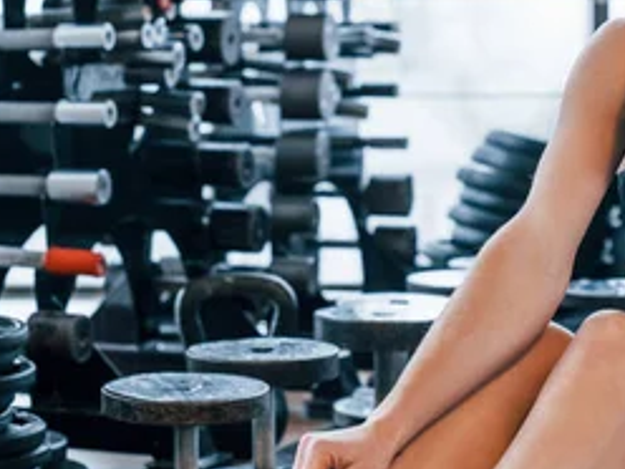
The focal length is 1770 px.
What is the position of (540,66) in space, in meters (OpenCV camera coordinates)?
(0.69, -0.51, 5.35)

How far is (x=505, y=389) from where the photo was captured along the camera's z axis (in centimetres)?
181

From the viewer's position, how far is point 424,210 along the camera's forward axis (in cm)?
560

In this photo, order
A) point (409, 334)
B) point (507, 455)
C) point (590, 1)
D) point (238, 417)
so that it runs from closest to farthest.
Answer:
point (507, 455), point (238, 417), point (409, 334), point (590, 1)

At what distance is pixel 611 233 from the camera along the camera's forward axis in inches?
178

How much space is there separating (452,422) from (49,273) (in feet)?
5.07

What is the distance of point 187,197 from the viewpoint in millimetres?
3463

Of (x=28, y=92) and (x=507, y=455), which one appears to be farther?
(x=28, y=92)

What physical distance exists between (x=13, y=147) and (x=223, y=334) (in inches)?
20.1

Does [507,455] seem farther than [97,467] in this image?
No

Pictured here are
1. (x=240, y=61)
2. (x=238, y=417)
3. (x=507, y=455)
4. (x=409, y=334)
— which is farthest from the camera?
(x=240, y=61)

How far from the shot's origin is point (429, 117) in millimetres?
5419

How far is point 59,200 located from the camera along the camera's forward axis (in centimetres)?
321

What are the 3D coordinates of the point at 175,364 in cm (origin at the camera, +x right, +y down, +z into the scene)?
(-25, 24, 335)

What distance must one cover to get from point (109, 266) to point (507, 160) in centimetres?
103

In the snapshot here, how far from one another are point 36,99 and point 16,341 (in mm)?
873

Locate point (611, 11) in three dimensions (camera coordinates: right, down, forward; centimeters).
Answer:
(90, -67, 530)

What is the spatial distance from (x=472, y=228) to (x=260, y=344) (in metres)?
1.68

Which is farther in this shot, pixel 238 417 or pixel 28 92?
pixel 28 92

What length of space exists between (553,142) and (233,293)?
4.70ft

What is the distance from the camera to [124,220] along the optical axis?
3445mm

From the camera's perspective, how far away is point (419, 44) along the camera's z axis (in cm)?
537

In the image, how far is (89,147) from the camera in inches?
133
